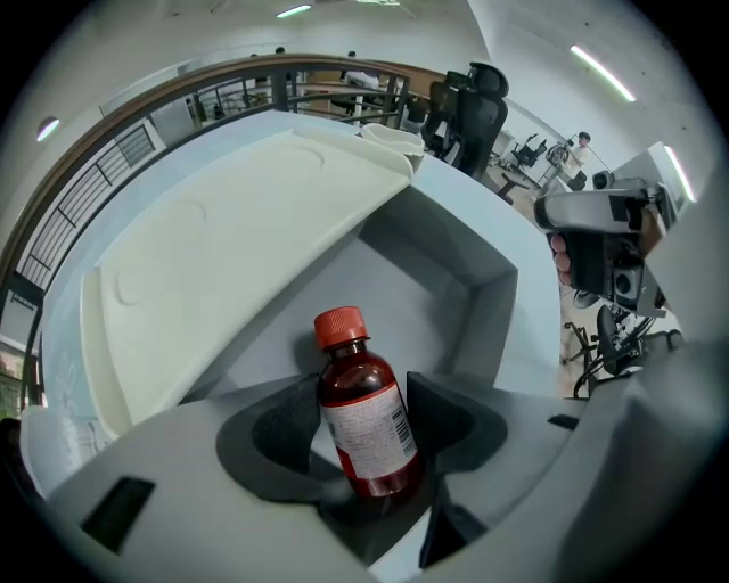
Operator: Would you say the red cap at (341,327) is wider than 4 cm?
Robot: Nope.
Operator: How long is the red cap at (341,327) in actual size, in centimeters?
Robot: 2.8 cm.
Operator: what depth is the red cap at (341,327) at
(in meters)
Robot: 0.087 m.
